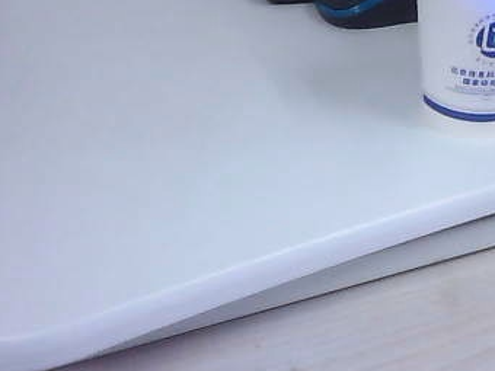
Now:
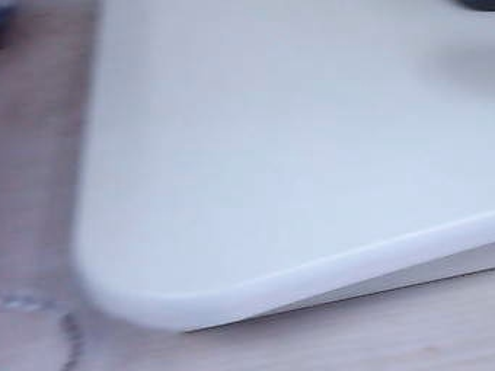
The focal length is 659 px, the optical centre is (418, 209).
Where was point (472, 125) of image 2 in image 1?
[333, 143]
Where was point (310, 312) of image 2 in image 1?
[168, 342]
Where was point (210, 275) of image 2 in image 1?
[44, 313]
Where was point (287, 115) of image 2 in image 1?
[138, 138]
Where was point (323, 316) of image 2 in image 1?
[182, 346]
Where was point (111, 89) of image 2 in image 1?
out of view
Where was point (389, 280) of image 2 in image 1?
[251, 303]
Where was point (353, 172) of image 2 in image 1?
[207, 195]
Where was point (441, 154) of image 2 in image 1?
[301, 174]
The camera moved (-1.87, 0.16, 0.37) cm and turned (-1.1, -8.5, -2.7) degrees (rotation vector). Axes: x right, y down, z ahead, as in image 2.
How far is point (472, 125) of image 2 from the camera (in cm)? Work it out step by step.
Same point in image 1: (333, 143)
Lens distortion: small
Corrected for the turn = (333, 143) rotated by (1.1, 8.5, 2.7) degrees = (435, 129)
Shift in x = 435 − 472 = -37 px
Pixels from centre = 435 − 418 = 17 px
Depth = (focal length × move right − pixels from centre × move ahead) ÷ shift = (659 × (-1.87) − 17 × 0.37) ÷ (-37) = (-1232.33 − 6.29) ÷ (-37) = -1238.62 ÷ (-37) = 33.5 cm
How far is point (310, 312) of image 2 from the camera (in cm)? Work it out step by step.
Same point in image 1: (168, 342)
Lens distortion: small
Corrected for the turn = (168, 342) rotated by (1.1, 8.5, 2.7) degrees = (270, 314)
Shift in x = 270 − 310 = -40 px
Pixels from centre = 270 − 418 = -148 px
Depth = (focal length × move right − pixels from centre × move ahead) ÷ shift = (659 × (-1.87) − (-148) × 0.37) ÷ (-40) = (-1232.33 − (-54.76)) ÷ (-40) = -1177.57 ÷ (-40) = 29.4 cm
